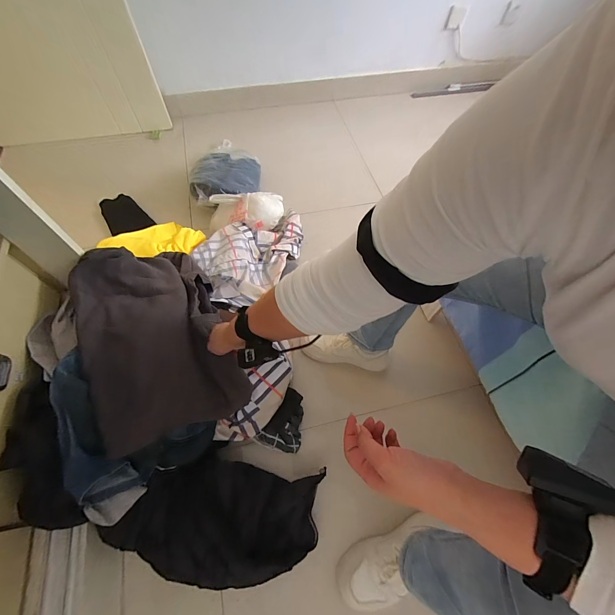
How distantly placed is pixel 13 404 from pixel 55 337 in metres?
0.161

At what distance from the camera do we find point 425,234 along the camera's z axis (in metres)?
0.253

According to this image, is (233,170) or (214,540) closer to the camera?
(214,540)

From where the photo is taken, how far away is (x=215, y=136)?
1619 millimetres

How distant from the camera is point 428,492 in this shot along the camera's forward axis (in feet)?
0.956

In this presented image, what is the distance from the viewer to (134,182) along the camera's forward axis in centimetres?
153.3

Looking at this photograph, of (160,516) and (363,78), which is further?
(363,78)

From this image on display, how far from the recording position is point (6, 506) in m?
0.564

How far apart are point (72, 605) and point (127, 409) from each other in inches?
16.61

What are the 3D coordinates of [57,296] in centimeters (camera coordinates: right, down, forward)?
(-68.4, -3.1, 81.4)

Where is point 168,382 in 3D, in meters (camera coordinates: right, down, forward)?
(-0.304, 0.163, 0.648)

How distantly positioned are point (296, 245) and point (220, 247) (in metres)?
0.275

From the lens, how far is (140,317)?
2.250ft

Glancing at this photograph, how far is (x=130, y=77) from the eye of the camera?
1.306 meters

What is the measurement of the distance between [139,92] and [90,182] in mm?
476

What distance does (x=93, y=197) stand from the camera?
4.778 ft

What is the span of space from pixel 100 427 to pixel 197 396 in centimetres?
18.2

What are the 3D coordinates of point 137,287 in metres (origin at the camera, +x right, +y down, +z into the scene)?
(-0.440, -0.051, 0.771)

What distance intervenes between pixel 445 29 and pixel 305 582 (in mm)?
2433

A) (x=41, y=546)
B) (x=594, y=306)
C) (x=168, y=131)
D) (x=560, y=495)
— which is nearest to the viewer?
(x=594, y=306)

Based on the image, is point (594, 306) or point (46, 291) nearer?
point (594, 306)

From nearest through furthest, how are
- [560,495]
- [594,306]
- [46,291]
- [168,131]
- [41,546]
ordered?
1. [594,306]
2. [560,495]
3. [41,546]
4. [46,291]
5. [168,131]

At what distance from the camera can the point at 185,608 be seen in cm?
80.0
